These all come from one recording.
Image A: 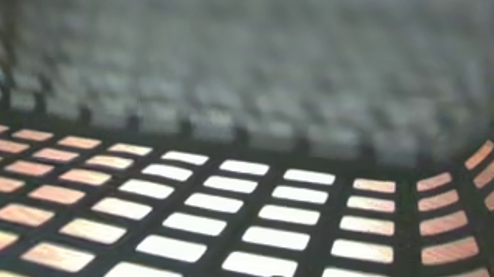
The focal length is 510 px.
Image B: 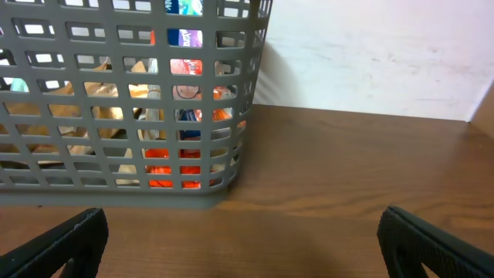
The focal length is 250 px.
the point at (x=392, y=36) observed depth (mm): 530
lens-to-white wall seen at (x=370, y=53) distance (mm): 550
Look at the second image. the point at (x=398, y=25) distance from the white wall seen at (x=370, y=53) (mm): 73
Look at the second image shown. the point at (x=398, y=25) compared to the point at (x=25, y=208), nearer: point at (x=25, y=208)
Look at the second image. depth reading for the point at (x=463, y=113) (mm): 610
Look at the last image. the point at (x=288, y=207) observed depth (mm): 334
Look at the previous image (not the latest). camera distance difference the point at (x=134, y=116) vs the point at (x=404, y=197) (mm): 66
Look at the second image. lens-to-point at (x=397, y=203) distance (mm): 356
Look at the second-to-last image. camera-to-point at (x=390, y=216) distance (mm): 238
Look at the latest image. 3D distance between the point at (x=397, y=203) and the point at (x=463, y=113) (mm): 435
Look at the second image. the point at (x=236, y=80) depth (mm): 222
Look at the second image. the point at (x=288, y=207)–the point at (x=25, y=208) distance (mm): 322
